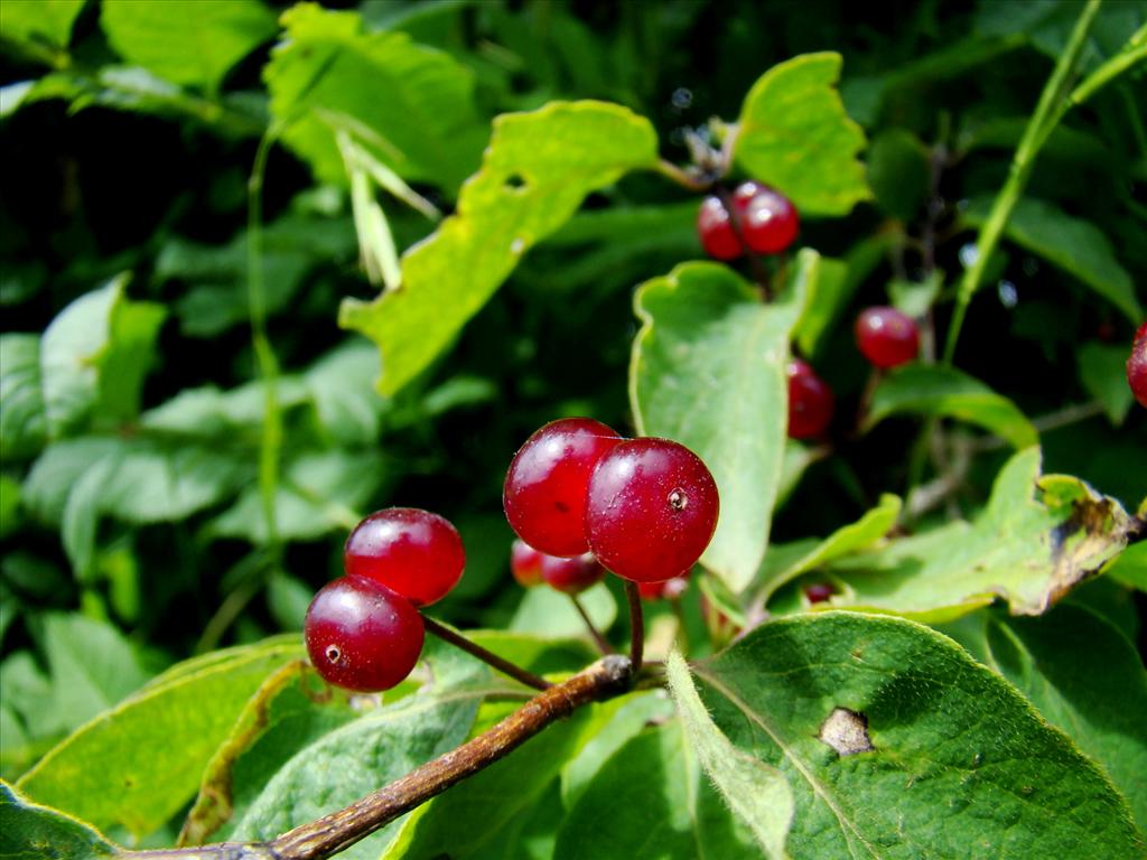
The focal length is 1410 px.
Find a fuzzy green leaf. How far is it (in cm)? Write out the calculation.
Location: (719, 392)
Endpoints: (703, 264), (745, 585)
Apparent span = sqrt((745 - 703)**2 + (585 - 264)**2) = 324 px
Actual span ~ 2.5 cm
Depth = focal length * actual span / apparent span = 1410 * 2.5 / 324 = 10.9 cm
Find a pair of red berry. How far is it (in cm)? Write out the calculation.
Location: (613, 498)
Endpoints: (507, 474), (716, 526)
Apparent span = sqrt((716 - 507)**2 + (526 - 474)**2) = 215 px
Actual span ~ 1.2 cm
Depth = focal length * actual span / apparent span = 1410 * 1.2 / 215 = 7.9 cm
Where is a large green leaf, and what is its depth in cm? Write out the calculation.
Location: (988, 552)
Endpoints: (774, 610), (1126, 514)
Apparent span = sqrt((1126 - 774)**2 + (610 - 514)**2) = 365 px
Actual span ~ 2.6 cm
Depth = focal length * actual span / apparent span = 1410 * 2.6 / 365 = 10.0 cm
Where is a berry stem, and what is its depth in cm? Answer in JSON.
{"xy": [484, 655], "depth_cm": 9.1}
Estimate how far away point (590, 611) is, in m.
0.126
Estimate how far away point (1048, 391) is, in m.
0.150
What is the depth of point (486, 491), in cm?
16.2
